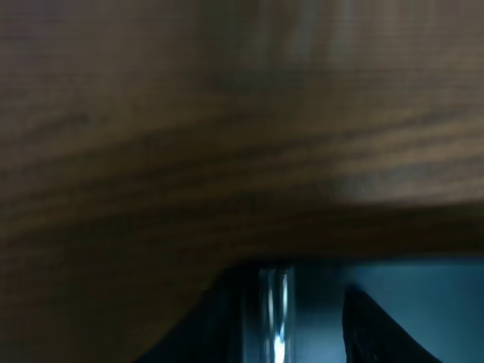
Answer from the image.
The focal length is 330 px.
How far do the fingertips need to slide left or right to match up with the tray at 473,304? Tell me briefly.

Close to 9.1 centimeters right.

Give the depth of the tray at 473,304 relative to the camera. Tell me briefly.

About 15.9 centimeters from the camera.

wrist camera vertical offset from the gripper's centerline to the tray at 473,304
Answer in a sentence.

Jog 4.9 centimeters down.

